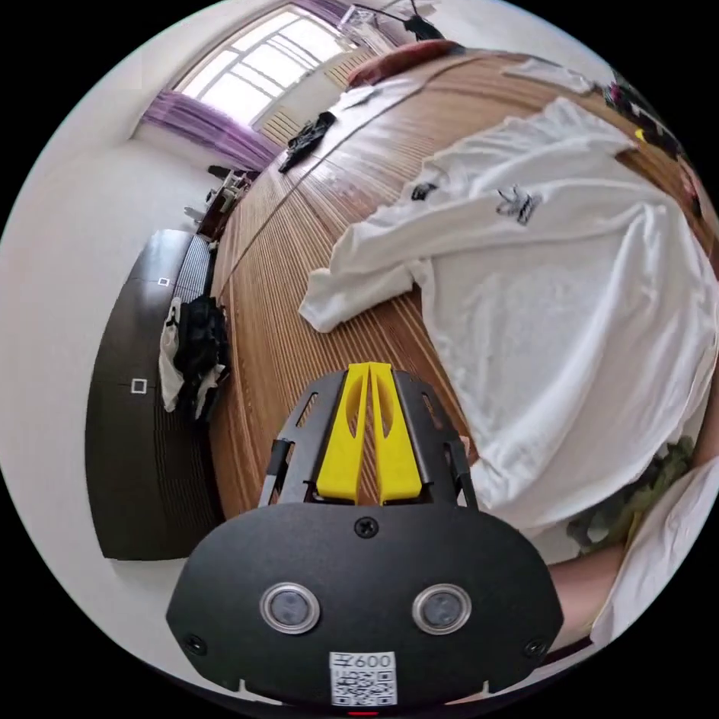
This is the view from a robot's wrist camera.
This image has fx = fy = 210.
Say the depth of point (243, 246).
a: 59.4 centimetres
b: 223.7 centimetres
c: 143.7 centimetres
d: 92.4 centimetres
d
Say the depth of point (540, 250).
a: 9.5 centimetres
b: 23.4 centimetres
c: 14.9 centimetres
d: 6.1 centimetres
b
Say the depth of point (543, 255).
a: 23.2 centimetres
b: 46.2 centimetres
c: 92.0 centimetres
a
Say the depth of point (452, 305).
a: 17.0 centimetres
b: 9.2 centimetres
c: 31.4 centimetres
c
